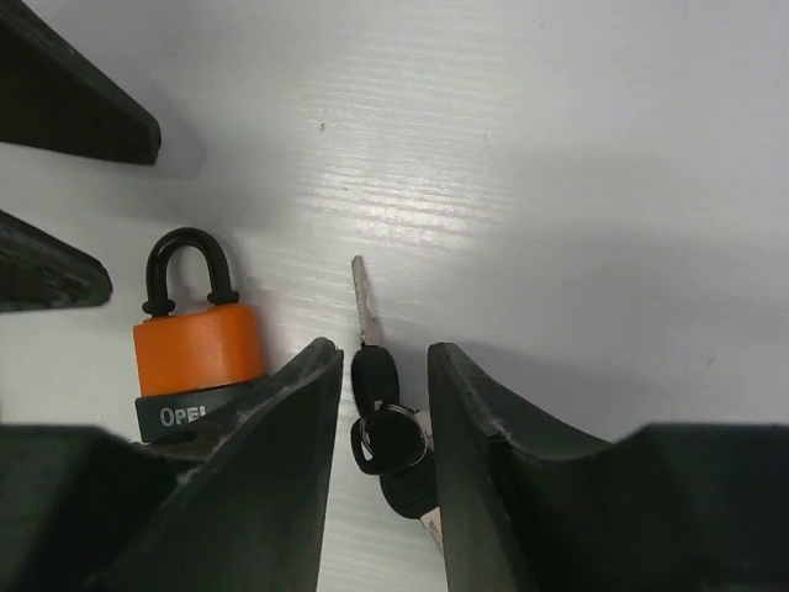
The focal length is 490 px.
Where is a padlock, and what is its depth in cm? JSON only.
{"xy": [199, 358], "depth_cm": 16.0}
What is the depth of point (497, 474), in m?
0.062
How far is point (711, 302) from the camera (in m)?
0.149
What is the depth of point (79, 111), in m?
0.140
